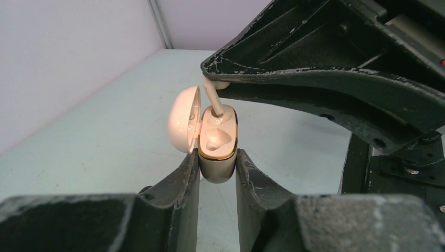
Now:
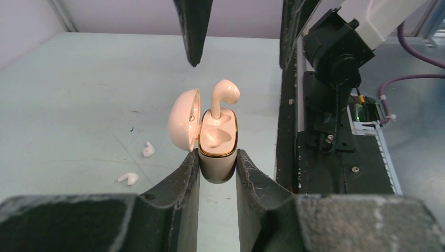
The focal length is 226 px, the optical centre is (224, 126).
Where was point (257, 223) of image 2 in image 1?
on the gripper
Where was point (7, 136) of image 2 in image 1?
[115, 128]
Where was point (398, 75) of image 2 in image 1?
out of view
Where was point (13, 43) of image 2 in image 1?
[128, 58]
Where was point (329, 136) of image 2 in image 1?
[411, 165]
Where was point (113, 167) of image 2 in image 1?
hidden
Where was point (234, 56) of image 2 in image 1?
hidden
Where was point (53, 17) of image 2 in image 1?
[157, 37]
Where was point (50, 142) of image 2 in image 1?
[142, 136]
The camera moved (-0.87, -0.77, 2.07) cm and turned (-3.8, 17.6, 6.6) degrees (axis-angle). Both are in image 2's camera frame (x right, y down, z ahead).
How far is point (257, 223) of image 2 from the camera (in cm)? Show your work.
In image 1: it moves with the camera, so can't triangulate
Estimated depth ≈ 5.9 cm
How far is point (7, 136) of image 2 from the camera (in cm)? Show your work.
In image 1: (115, 128)
Lens distortion: small
Corrected for the turn = (115, 128) rotated by (3.8, -17.6, -6.6) degrees = (11, 132)
Parallax in x = 11 - 7 = 4 px, too small to triangulate
Estimated depth ≈ 41.0 cm
